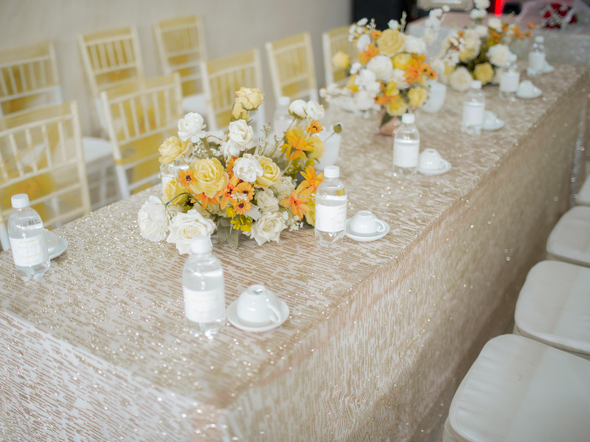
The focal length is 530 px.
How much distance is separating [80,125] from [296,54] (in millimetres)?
1293

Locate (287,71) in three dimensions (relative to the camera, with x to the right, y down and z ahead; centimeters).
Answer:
(-4, -80, 282)

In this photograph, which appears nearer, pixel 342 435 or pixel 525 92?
pixel 342 435

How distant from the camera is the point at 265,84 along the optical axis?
4403mm

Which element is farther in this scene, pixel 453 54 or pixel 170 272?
pixel 453 54

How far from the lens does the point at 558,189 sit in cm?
257

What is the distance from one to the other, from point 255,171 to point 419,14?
461 centimetres

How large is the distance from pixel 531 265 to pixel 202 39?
2507 millimetres

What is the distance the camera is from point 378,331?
114 cm

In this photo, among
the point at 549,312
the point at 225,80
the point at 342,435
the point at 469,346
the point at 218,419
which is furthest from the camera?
the point at 225,80

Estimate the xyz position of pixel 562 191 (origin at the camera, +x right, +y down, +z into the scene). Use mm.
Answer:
(1336, -145, 2671)

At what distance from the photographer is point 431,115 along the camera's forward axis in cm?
213

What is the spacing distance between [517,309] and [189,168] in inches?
36.3

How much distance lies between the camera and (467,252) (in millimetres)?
1524

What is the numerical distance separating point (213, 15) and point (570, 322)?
10.7ft

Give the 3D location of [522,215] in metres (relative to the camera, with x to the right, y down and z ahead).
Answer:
(0.86, -0.02, 2.03)

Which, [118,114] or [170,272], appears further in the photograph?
[118,114]

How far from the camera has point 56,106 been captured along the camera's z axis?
1763mm

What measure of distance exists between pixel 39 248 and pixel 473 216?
1119mm

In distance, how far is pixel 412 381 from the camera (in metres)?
1.34

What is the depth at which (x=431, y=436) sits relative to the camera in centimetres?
151

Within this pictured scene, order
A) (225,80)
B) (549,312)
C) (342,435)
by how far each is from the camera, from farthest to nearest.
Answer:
(225,80)
(549,312)
(342,435)

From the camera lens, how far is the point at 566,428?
104cm
